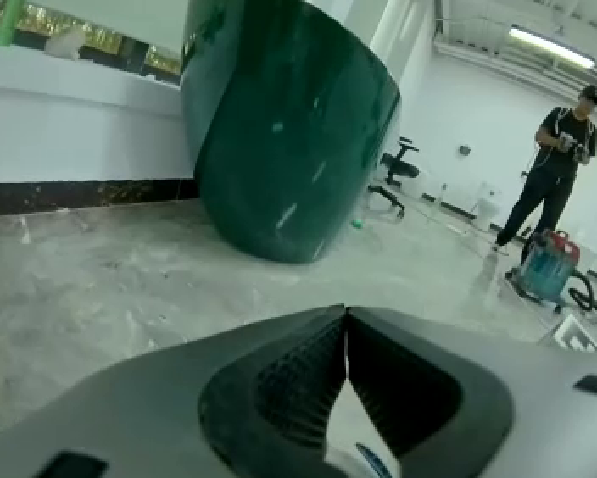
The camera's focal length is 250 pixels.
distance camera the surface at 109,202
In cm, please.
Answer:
81.0 cm or so.
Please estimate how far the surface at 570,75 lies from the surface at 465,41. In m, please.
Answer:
My estimate is 1.894 m.
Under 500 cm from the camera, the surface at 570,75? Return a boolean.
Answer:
True
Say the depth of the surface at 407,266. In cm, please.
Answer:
The depth is 122.3 cm.
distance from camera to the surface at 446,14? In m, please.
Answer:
2.310 m or so.
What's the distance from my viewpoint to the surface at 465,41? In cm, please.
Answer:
Roughly 294.9 cm from the viewpoint.
